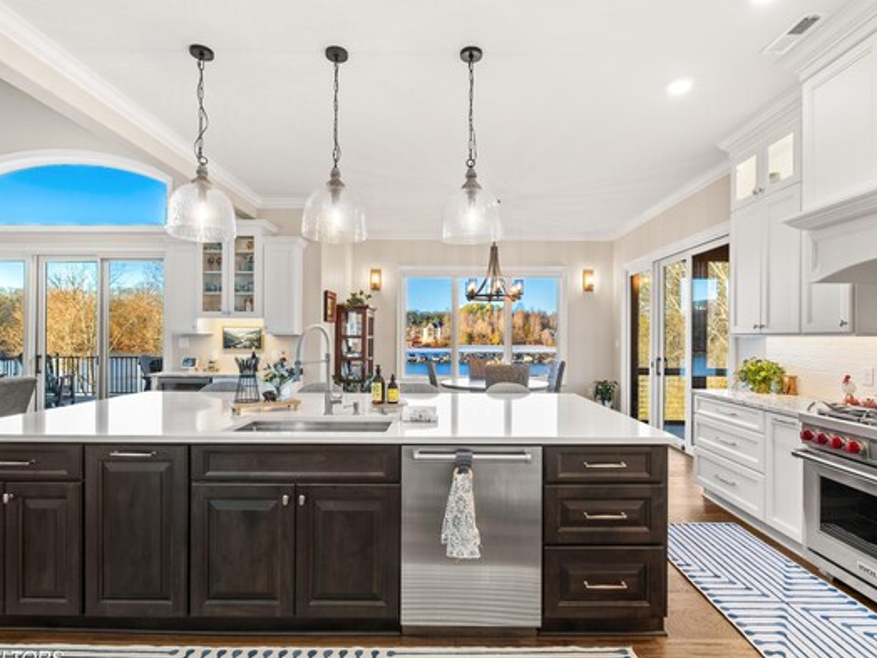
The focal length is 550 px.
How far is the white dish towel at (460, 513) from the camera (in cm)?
210.4
